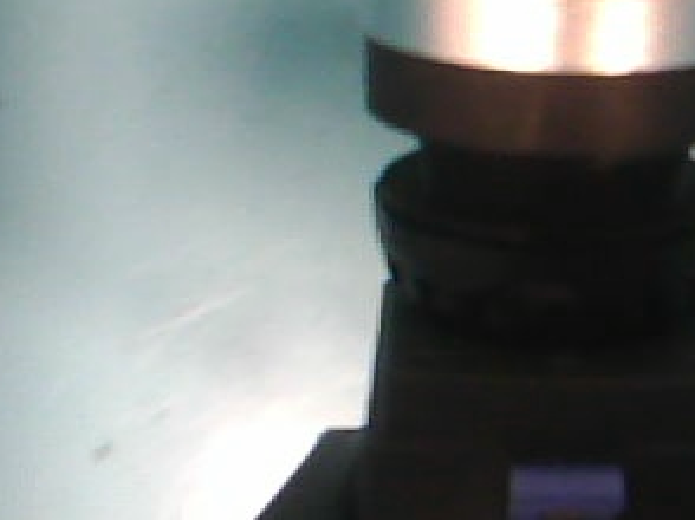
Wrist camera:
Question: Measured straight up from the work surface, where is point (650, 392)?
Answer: 6.0 cm

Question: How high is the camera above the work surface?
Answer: 14.0 cm

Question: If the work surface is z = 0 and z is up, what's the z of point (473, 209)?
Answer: 5.2 cm

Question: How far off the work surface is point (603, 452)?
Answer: 6.0 cm

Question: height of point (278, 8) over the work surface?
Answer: 0.0 cm

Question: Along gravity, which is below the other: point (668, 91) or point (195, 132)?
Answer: Point (195, 132)

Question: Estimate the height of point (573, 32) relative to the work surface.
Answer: 5.9 cm

